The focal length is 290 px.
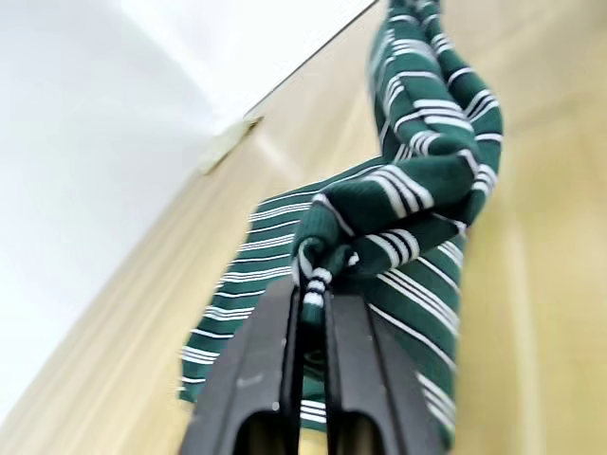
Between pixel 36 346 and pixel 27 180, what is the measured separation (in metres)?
0.326

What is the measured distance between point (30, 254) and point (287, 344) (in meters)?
0.729

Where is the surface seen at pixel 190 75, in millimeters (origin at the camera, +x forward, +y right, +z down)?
(882, -366, -520)

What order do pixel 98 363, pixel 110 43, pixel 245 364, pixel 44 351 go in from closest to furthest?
pixel 245 364 → pixel 98 363 → pixel 44 351 → pixel 110 43

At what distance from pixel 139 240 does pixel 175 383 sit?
557 mm

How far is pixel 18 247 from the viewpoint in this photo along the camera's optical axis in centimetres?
54.4

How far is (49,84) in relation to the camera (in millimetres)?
611

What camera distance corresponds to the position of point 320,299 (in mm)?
80

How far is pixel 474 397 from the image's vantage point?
0.124 meters

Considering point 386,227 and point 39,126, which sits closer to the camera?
point 386,227

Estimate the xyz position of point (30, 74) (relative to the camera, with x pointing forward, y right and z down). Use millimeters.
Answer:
(587, -584, -357)

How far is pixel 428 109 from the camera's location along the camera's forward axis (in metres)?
0.122

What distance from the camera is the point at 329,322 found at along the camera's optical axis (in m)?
0.069

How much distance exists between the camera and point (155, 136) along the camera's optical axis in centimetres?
77.3

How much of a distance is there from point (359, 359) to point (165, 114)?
935 millimetres

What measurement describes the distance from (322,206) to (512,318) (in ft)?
0.355

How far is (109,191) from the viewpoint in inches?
26.67

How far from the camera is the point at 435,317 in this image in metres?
0.136

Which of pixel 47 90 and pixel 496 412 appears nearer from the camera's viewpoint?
pixel 496 412

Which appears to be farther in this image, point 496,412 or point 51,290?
point 51,290

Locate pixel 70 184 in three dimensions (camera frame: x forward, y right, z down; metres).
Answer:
(0.621, -0.517, -0.131)

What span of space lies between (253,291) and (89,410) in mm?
272

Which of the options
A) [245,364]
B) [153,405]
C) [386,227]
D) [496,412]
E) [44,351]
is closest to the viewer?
[245,364]
